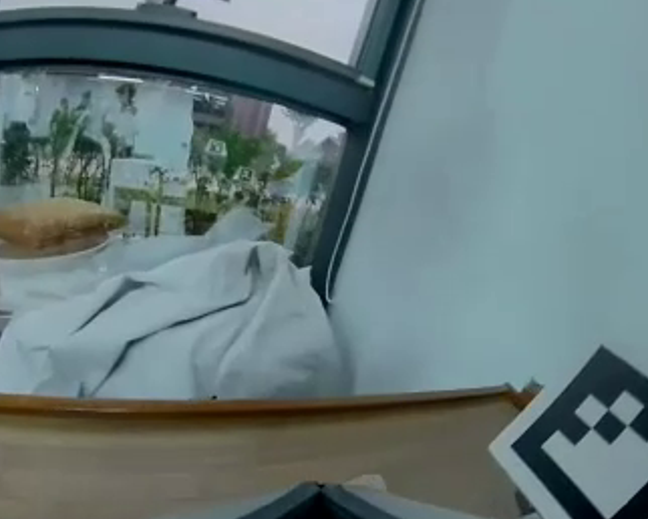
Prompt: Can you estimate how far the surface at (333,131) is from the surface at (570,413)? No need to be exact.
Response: Just about 28 in.

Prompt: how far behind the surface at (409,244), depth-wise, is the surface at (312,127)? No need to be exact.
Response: The gap is 6 in.

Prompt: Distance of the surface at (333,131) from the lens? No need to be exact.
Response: I'd say 27 in.

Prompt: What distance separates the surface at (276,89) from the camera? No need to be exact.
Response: Approximately 22 in.

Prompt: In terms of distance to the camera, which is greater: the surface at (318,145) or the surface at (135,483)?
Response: That would be the surface at (318,145).

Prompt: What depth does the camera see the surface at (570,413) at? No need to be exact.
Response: It's roughly 3 in from the lens.

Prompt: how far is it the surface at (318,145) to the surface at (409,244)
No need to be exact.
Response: Around 13 in.

